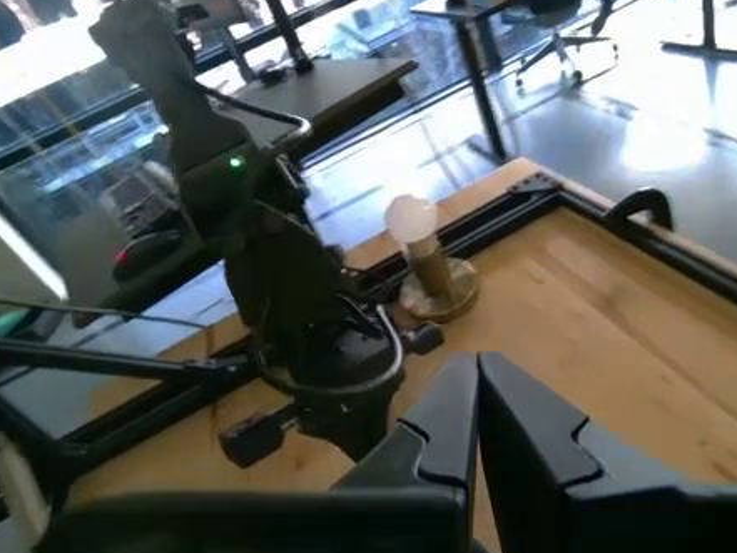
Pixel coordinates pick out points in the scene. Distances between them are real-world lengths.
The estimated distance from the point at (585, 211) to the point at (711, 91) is 2378 mm.
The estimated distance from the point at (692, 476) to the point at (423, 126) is 3247 mm.
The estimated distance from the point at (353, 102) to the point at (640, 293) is 698 mm.
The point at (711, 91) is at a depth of 2436 mm.
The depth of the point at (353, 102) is 1055 mm.
